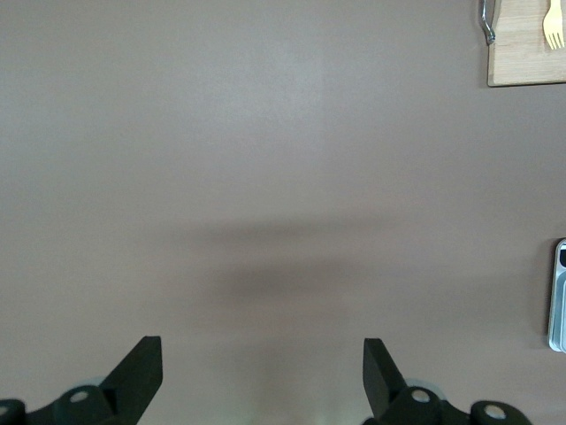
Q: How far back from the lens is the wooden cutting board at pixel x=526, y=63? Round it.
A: The wooden cutting board at pixel x=526, y=63 sits about 51 cm away.
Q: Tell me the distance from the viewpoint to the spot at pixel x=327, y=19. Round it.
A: The spot at pixel x=327, y=19 sits about 50 cm away.
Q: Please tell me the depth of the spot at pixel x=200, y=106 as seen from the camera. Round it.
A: That's 52 cm.
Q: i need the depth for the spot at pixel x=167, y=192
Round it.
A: Approximately 55 cm.
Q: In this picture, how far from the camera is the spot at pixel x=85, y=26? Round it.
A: I'd say 50 cm.
